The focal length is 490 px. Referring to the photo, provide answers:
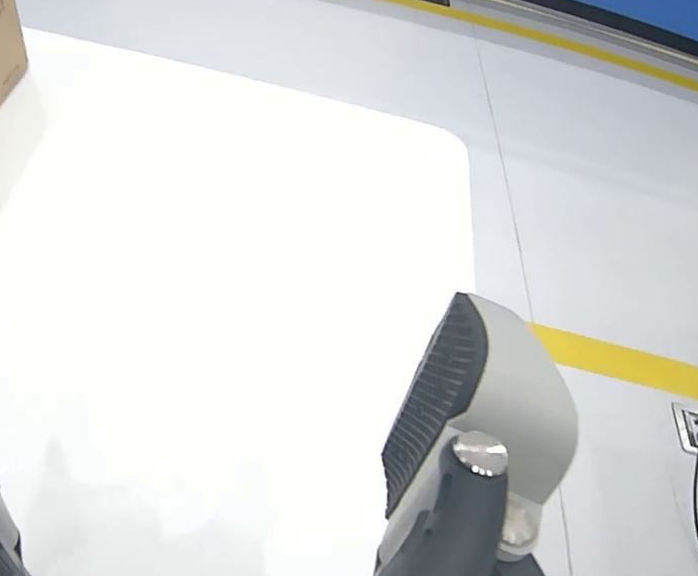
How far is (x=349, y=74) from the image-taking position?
1721mm

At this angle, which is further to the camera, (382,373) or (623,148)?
(623,148)

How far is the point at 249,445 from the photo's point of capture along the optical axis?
0.952 ft

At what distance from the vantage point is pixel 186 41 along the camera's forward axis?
1.569m

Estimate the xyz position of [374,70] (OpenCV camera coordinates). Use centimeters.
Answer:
(8.1, -73.7, 177.6)

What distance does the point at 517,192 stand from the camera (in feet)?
5.219

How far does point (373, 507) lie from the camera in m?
0.298

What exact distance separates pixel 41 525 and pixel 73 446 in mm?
42

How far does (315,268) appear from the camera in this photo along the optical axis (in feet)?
1.237

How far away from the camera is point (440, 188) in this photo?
47.2 cm

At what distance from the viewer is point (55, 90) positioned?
39.5 cm

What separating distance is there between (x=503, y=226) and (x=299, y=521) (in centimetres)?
129.9

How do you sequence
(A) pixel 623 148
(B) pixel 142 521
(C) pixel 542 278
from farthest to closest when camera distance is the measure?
(A) pixel 623 148 → (C) pixel 542 278 → (B) pixel 142 521

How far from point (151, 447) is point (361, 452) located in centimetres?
12.7

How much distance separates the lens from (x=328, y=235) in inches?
15.71

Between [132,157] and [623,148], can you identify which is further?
[623,148]

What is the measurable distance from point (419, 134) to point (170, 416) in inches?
14.09

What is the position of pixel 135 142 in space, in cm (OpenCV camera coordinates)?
(-18.2, -11.9, 39.0)

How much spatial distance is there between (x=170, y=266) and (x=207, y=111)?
0.178m

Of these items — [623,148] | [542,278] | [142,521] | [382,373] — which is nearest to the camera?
[142,521]

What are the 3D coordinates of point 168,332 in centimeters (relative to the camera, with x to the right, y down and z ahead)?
(-12.0, 3.5, 31.0)

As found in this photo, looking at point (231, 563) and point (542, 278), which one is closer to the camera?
point (231, 563)

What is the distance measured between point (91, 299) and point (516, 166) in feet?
5.112
